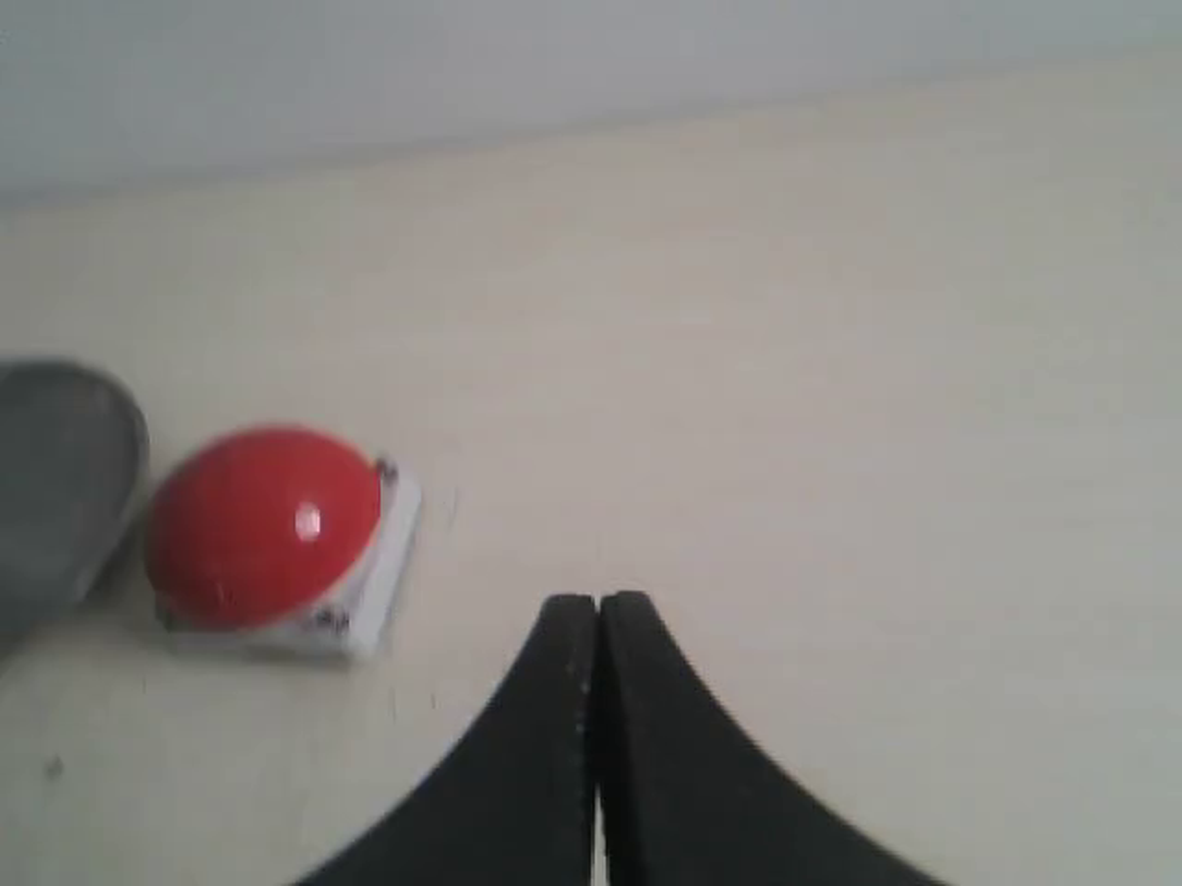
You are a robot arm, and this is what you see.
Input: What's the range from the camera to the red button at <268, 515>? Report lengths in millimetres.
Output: Its depth is about 323 millimetres.
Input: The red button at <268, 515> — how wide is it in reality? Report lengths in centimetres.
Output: Probably around 8.3 centimetres.
